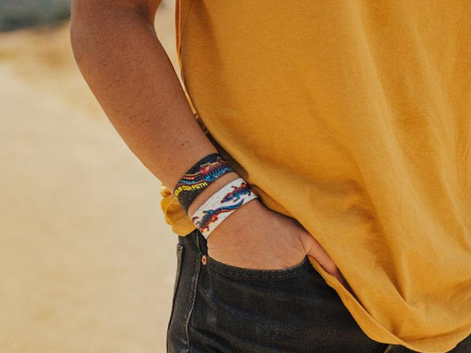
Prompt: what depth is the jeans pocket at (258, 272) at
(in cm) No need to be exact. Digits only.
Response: 117

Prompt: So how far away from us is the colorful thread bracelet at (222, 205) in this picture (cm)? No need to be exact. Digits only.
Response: 117

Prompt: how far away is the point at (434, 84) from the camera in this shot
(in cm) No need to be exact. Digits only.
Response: 123

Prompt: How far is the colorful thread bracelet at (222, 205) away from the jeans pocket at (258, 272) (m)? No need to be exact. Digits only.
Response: 0.08

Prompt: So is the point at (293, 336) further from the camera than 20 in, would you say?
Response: Yes.

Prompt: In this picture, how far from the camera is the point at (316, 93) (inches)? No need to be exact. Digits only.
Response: 46

